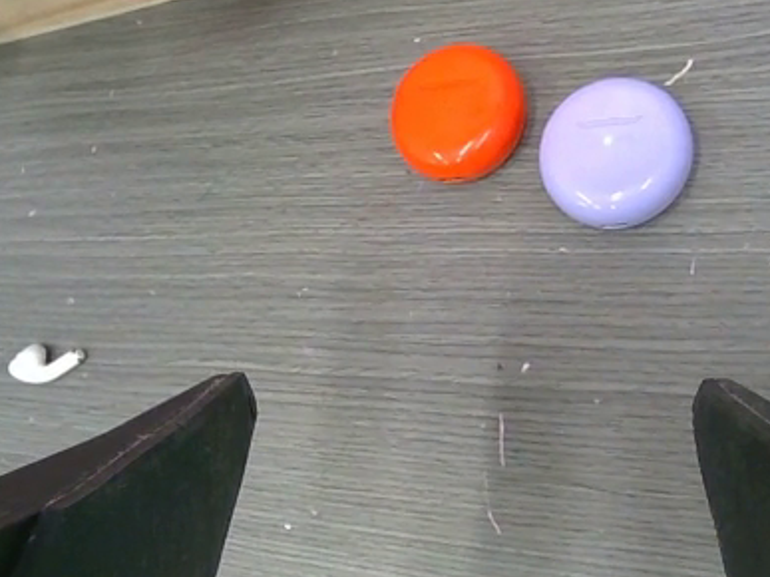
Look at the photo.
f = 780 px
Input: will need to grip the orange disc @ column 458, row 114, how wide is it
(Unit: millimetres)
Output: 47 millimetres
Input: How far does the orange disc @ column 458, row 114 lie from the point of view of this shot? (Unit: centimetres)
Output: 26.5 centimetres
